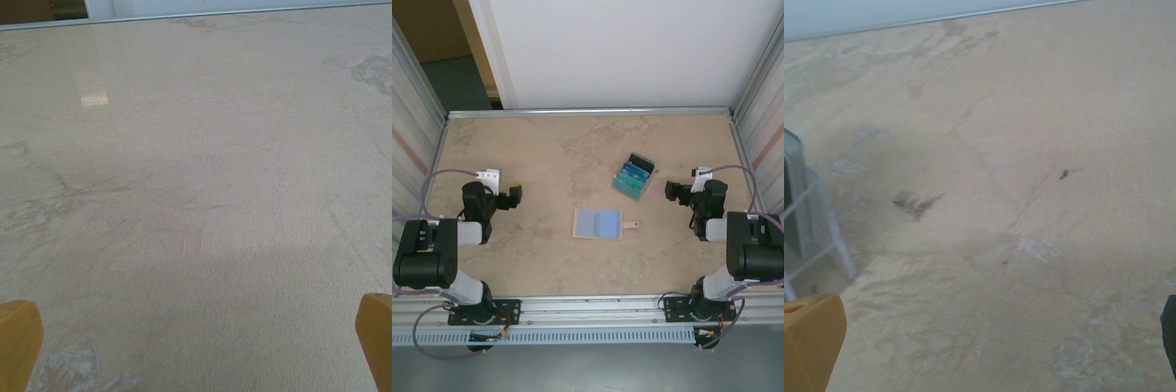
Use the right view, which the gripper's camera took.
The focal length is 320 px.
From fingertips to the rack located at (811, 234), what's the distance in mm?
112

